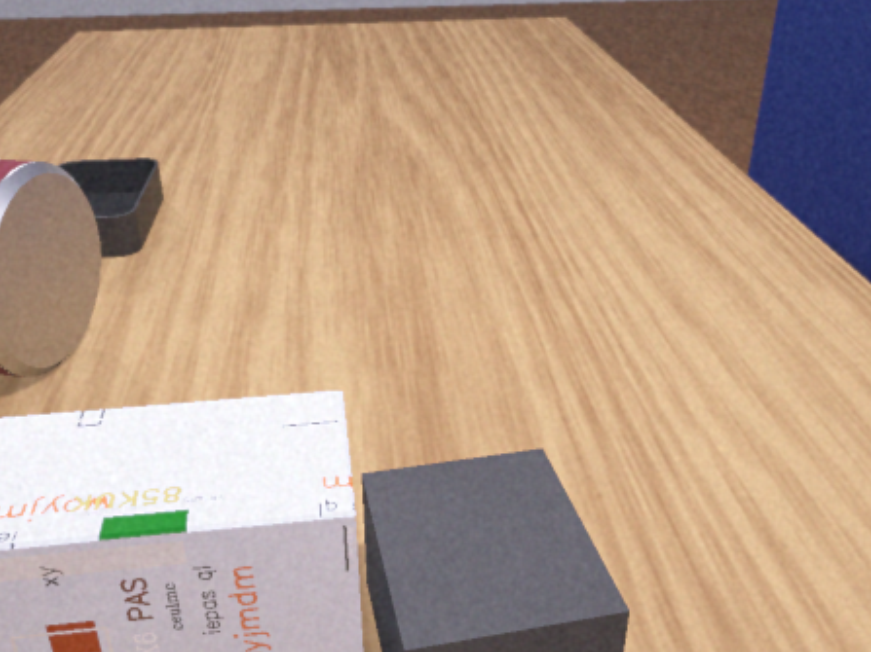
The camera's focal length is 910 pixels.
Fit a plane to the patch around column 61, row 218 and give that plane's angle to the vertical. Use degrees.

0

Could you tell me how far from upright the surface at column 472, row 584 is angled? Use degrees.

90

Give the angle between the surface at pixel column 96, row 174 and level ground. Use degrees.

90

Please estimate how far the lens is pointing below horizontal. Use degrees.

30

